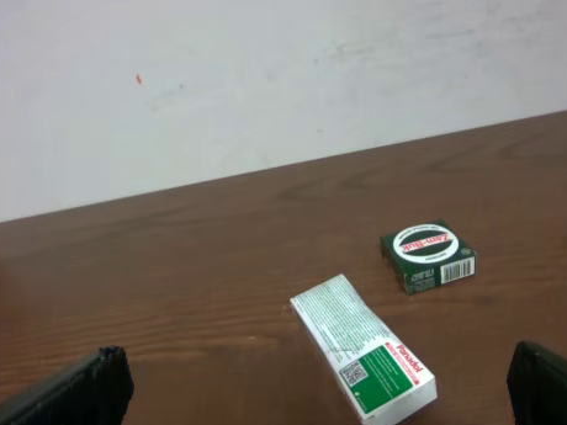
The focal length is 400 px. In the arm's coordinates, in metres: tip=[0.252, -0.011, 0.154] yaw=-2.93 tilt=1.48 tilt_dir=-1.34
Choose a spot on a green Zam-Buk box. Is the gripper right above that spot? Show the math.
Green Zam-Buk box: pixel (428, 254)
Going straight down, the gripper lands: below the picture
Offset right in the picture ≈ 0.079 m
Offset up in the picture ≈ 0.212 m
Picture right, in the arm's axes = (cos(yaw), sin(yaw)) = (cos(-2.93), sin(-2.93)) = (-0.978, -0.210)
Picture up, in the arm's axes = (-sin(yaw), cos(yaw)) = (0.210, -0.978)
Move = offset right · picture right + offset up · picture up = 0.079 · (-0.978, -0.210) + 0.212 · (0.210, -0.978) = (-0.033, -0.224) m
New position = tip + move = (0.252, -0.011) + (-0.033, -0.224) = (0.219, -0.235) m
Distance to move = √((-0.033)² + (-0.224)²) = 0.226 m
Lined up (within 0.02 m)? 0.226 ≥ 0.02, so no
